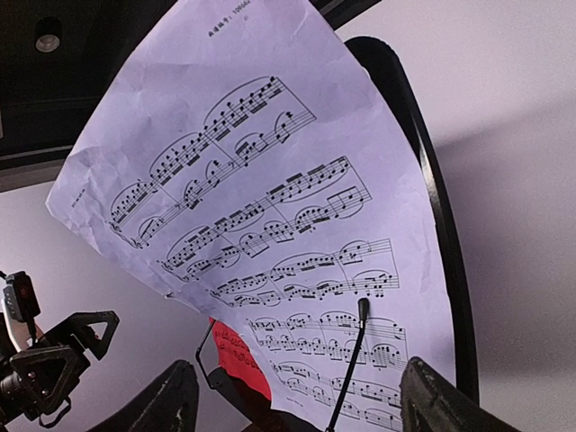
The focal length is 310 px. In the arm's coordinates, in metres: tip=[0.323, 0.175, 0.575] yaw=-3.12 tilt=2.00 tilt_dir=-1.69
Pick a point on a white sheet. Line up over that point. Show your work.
White sheet: pixel (270, 225)
Going straight down, the gripper lands at: (297, 377)
Gap right in the image ≈ 0.003 m
Gap up in the image ≈ 0.071 m
Image right, in the arm's axes = (cos(yaw), sin(yaw)) = (cos(-3.12), sin(-3.12)) = (-1.000, -0.022)
Image up, in the arm's axes = (-sin(yaw), cos(yaw)) = (0.022, -1.000)
Move = gap right × image right + gap up × image up = 0.003 × (-1.000, -0.022) + 0.071 × (0.022, -1.000) = (-0.001, -0.071) m
Target = tip + move = (0.323, 0.175) + (-0.001, -0.071) = (0.322, 0.104) m
Length of the move = √((-0.001)² + (-0.071)²) = 0.071 m
Lined up to begin with (within 0.02 m)? 0.071 ≥ 0.02, so no
